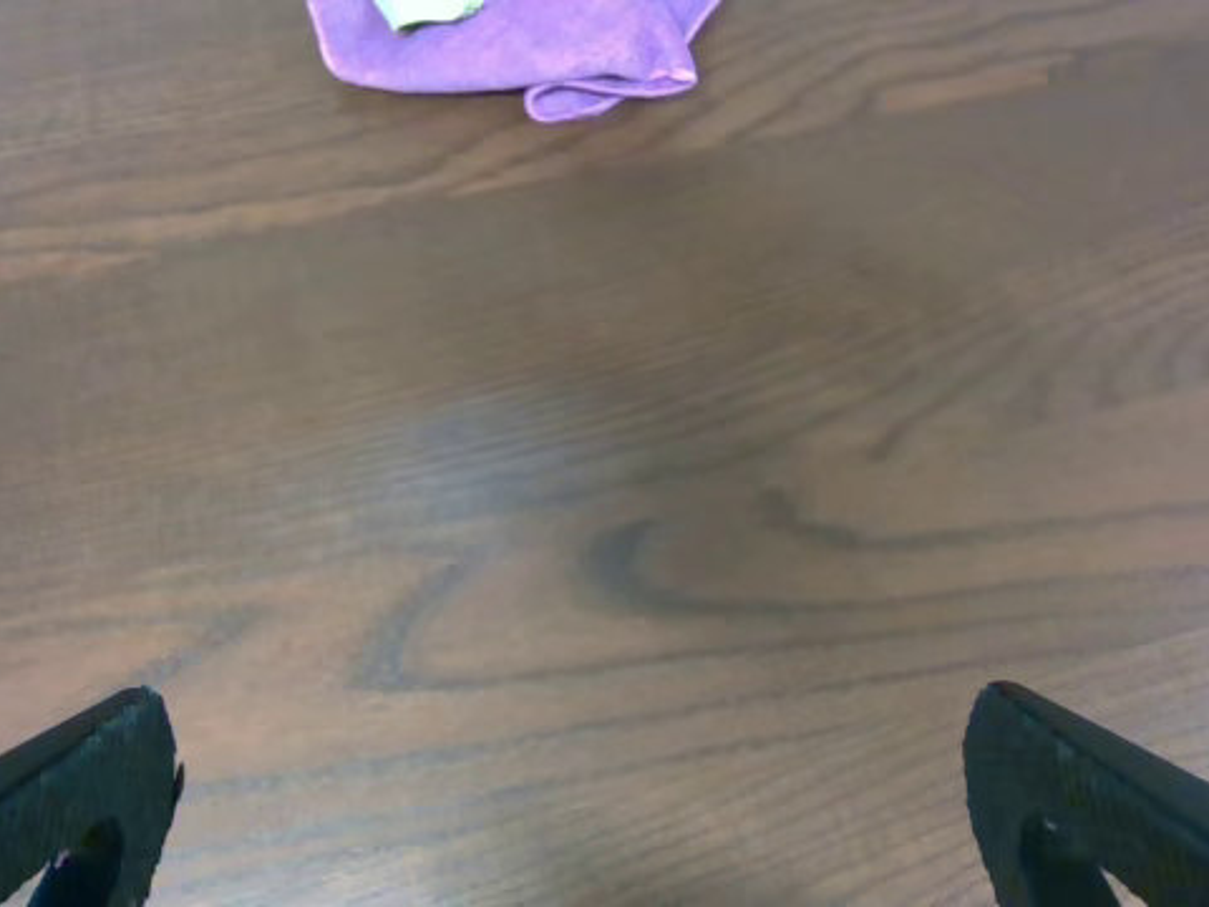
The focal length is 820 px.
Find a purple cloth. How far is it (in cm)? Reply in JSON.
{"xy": [590, 51], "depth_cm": 38.3}
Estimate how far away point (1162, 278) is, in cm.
37.9
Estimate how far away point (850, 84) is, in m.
0.424
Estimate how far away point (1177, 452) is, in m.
0.346
